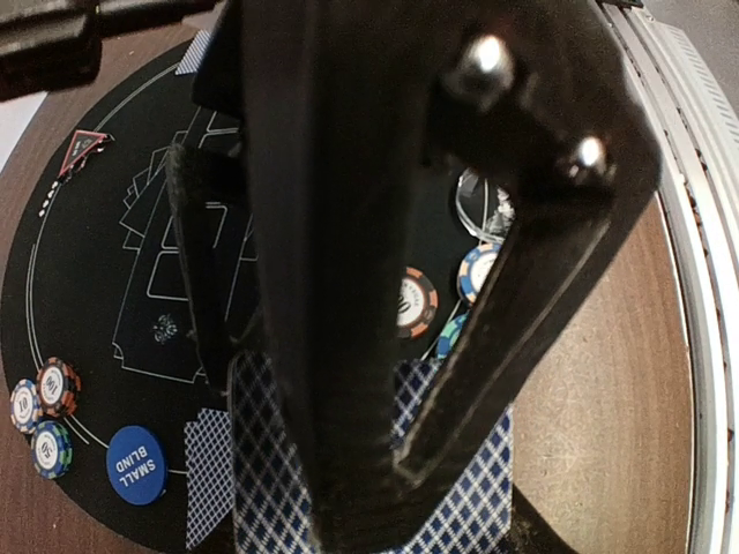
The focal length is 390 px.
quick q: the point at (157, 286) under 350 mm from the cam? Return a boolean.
True

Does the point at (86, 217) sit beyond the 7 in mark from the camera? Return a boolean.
True

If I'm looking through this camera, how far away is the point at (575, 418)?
18.1 cm

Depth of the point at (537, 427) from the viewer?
18.2 cm

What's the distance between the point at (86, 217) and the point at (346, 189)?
34.1 cm

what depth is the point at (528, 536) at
6.0 cm

